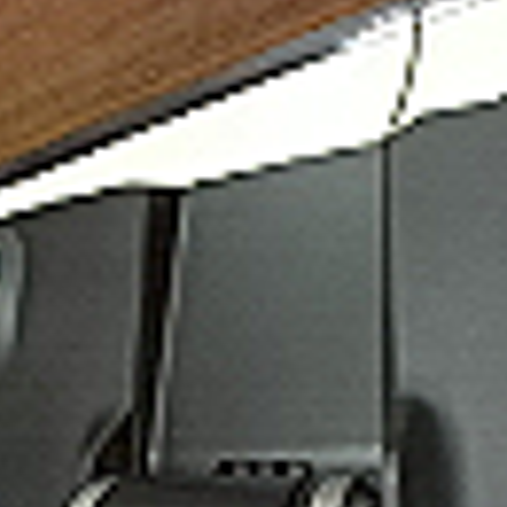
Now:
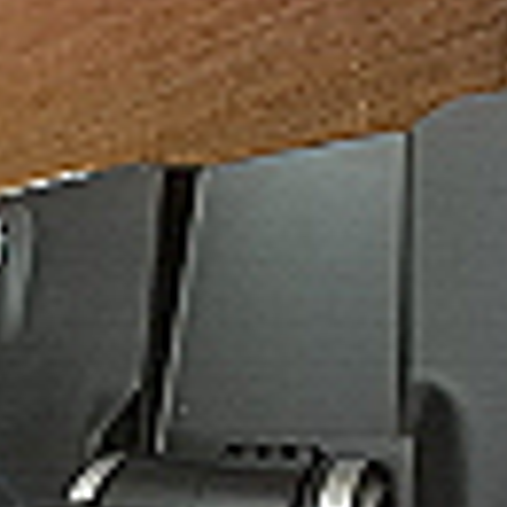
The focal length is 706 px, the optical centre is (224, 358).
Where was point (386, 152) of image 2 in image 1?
[363, 167]
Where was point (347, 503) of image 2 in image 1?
out of view
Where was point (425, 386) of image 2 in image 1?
[409, 400]
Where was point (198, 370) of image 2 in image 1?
[188, 389]
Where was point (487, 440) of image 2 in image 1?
[471, 451]
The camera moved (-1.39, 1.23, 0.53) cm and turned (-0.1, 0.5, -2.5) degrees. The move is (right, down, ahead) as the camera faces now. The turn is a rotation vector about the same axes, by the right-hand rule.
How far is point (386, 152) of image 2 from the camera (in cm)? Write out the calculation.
In image 1: (363, 167)
Lens distortion: small
Without the rotation = (363, 167) rotated by (0.1, -0.5, 2.5) degrees = (365, 172)
Parallax in x = 365 − 386 = -21 px
Pixels from centre = 365 − 224 = 141 px
Depth = (focal length × move right − pixels from centre × move ahead) ÷ parallax = (706 × (-1.39) − 141 × 0.53) ÷ (-21) = (-981.34 − 74.73) ÷ (-21) = -1056.07 ÷ (-21) = 50.3 cm
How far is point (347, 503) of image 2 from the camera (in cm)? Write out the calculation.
In image 1: out of view, so can't triangulate
Depth by eye ≈ 34.2 cm
